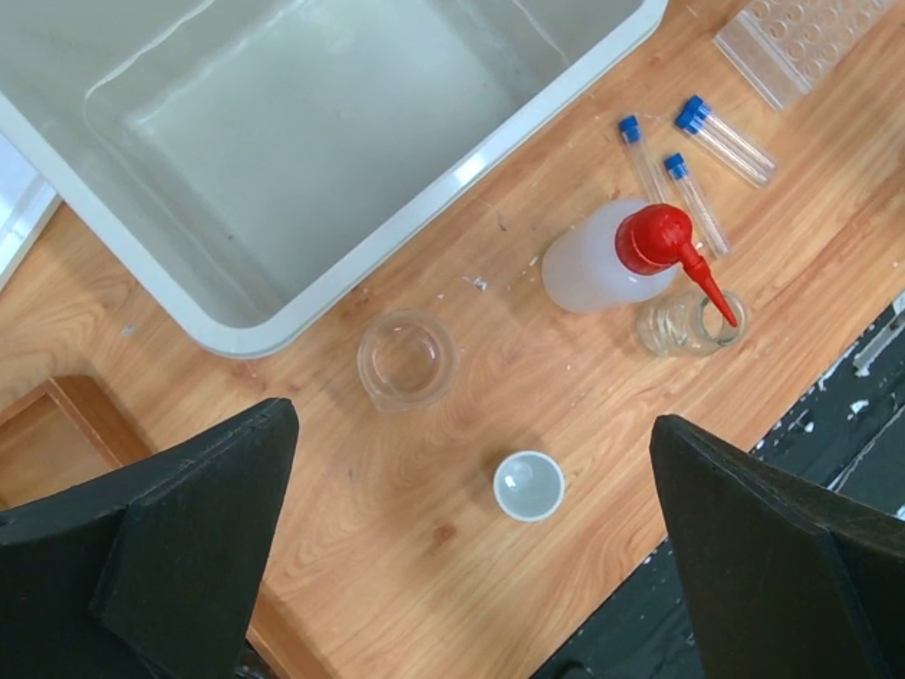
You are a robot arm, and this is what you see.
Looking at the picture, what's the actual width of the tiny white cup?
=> My estimate is 46 millimeters.
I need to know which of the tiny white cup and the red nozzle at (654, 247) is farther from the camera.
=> I'd go with the tiny white cup.
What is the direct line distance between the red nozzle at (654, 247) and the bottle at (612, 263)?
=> Somewhere around 33 millimeters.
